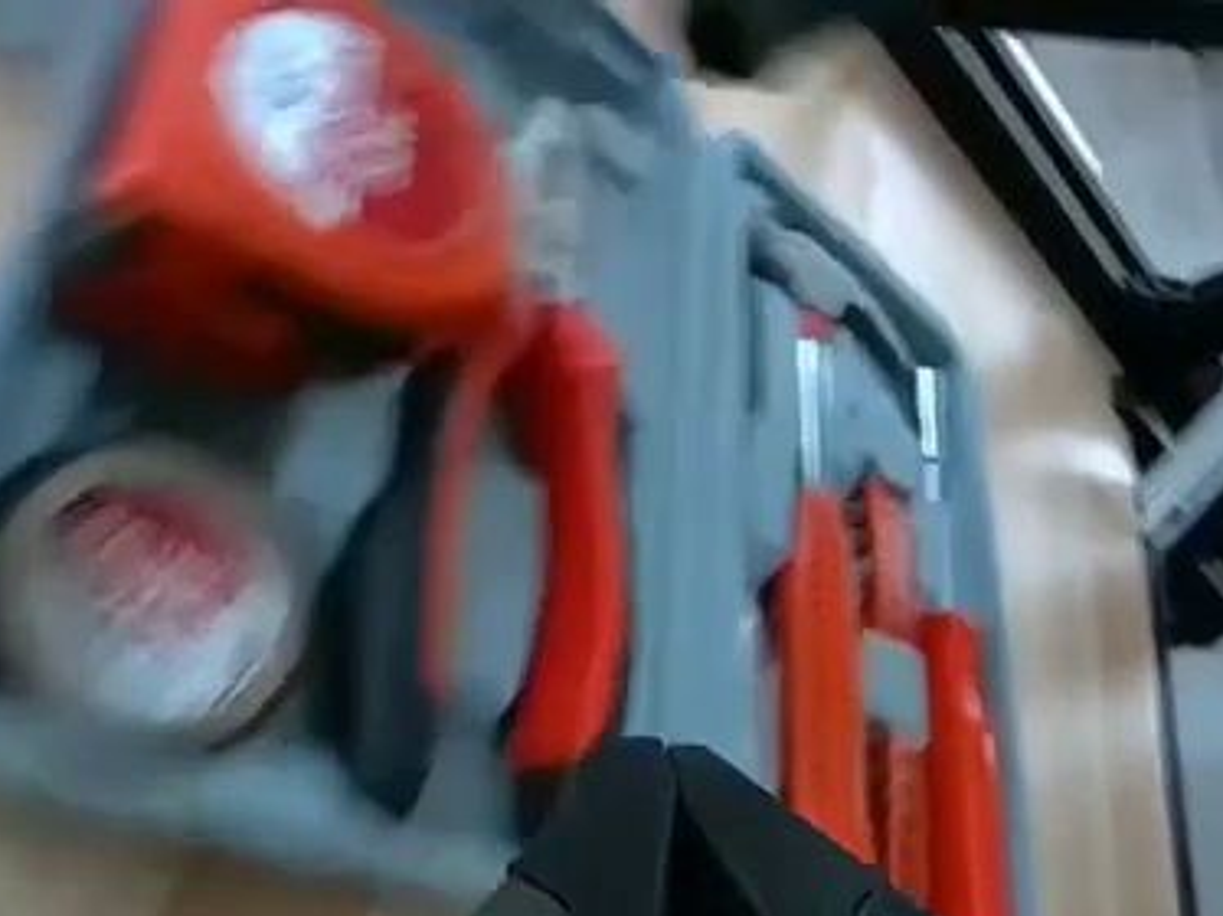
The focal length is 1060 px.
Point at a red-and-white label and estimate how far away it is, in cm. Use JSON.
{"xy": [132, 583], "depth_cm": 13.9}
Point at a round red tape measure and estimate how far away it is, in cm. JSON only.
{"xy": [315, 148], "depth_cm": 15.0}
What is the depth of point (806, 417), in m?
0.260
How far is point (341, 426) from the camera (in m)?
0.177
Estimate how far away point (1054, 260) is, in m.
0.490
